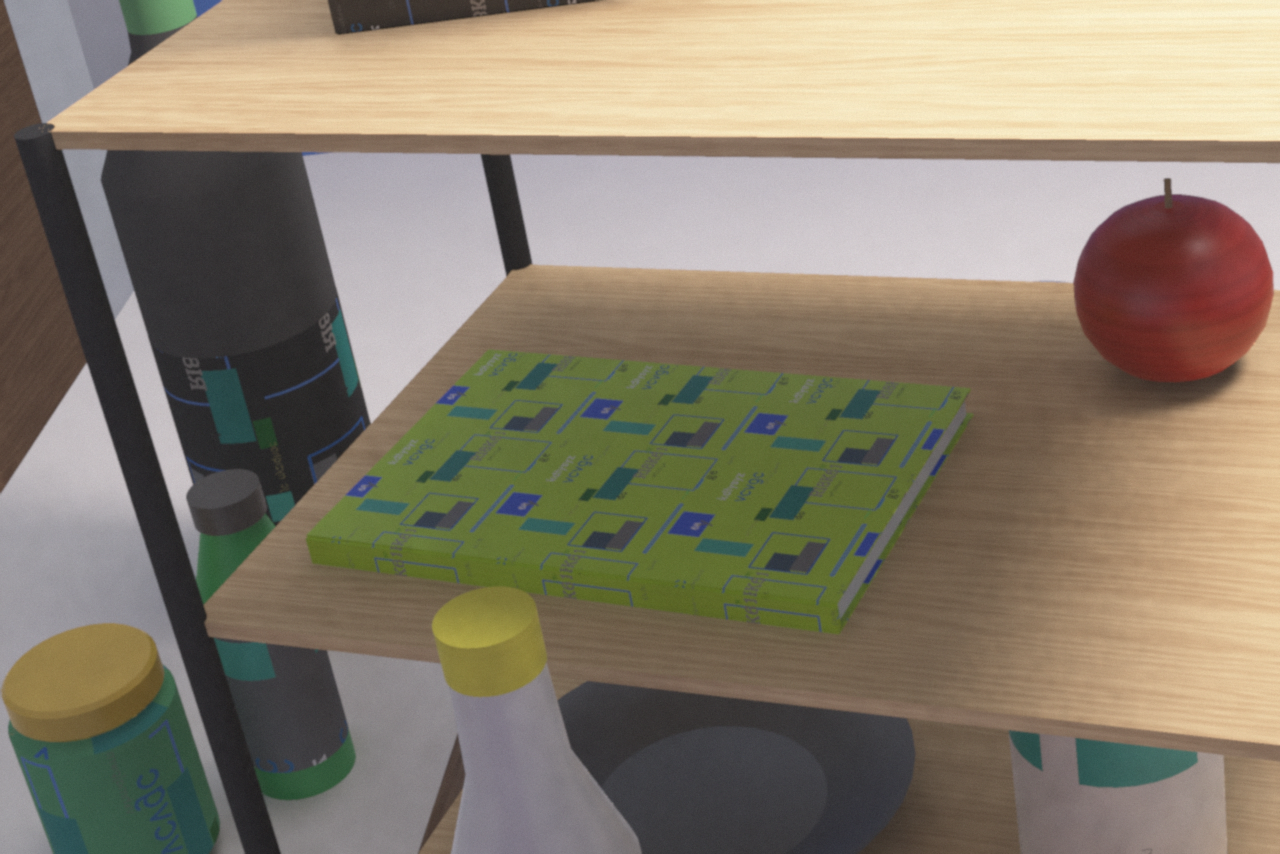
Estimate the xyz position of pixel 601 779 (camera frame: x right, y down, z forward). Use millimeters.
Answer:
(-16, 144, 913)

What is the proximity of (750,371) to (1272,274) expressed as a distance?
0.185 meters

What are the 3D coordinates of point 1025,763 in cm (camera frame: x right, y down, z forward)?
(13.6, 11.8, 78.3)

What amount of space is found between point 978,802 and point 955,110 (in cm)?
38.8

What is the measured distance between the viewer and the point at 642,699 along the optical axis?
94.2 cm

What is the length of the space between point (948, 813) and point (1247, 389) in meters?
0.213

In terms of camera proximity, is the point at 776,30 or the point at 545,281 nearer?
the point at 776,30

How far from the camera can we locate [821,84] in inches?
23.20

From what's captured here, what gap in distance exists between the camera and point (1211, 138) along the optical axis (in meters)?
0.521

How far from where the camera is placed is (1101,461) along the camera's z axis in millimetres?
739

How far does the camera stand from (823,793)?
88.4cm

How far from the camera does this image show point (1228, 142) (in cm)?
51.8

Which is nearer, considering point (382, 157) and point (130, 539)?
point (130, 539)

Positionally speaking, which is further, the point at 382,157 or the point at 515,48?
the point at 382,157

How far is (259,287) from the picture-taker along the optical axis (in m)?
0.971

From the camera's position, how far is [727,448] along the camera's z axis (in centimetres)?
76.3

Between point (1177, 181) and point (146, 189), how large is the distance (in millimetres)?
663
